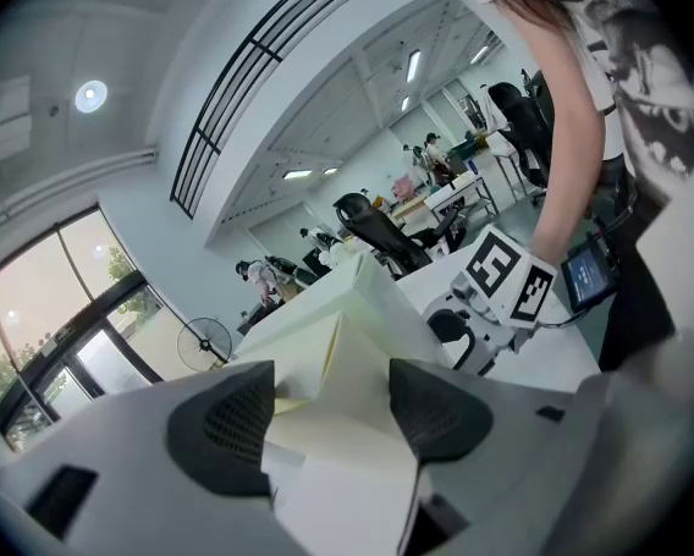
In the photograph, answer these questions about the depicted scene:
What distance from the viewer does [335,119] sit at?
9.286 ft

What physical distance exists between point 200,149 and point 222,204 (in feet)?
3.366

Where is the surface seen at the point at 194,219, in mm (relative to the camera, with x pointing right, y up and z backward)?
(-2647, 1023, -2518)

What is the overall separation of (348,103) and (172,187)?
363.8 cm

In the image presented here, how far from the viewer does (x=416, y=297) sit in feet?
1.865

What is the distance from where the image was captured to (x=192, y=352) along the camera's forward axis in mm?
2080

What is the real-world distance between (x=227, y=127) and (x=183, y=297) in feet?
8.613

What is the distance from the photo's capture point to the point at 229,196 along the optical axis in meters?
2.206

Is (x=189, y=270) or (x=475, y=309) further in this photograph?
(x=189, y=270)

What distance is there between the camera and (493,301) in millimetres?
162

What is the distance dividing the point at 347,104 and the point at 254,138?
6.808 feet

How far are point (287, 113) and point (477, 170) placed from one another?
220.1 cm

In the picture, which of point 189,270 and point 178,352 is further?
point 189,270

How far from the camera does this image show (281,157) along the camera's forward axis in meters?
2.576

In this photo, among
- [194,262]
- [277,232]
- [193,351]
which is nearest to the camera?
[193,351]

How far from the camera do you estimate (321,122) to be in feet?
8.781

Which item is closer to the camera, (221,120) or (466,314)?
(466,314)

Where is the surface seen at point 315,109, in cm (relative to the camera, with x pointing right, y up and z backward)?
(-43.1, 259.6, -217.8)

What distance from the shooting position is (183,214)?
2.661 meters

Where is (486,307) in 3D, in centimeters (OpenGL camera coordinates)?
(15.2, -3.3, -17.5)

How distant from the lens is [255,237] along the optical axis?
3890mm

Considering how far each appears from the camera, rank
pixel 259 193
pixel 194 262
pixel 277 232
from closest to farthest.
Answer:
1. pixel 194 262
2. pixel 259 193
3. pixel 277 232

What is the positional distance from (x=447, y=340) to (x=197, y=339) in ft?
10.659
